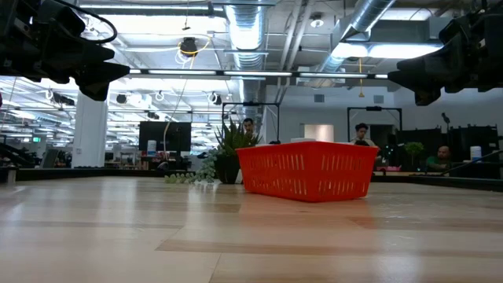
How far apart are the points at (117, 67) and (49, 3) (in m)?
0.123
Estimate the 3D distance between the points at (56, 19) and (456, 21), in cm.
58.7
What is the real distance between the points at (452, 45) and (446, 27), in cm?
7.8
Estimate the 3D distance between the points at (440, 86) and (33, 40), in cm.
59.0
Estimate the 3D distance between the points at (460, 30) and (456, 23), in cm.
1.3
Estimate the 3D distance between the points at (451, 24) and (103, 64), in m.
0.542
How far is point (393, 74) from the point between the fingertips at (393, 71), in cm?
1.9
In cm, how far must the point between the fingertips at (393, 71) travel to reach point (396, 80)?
2.2
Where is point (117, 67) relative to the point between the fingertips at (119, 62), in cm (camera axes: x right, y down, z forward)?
-1.4, 0.2, 2.0
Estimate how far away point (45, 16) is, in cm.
36.1
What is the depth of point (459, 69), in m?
0.345
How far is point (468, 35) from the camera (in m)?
0.374
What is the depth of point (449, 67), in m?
0.363
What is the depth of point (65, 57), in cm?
33.0
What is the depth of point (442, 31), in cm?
41.8
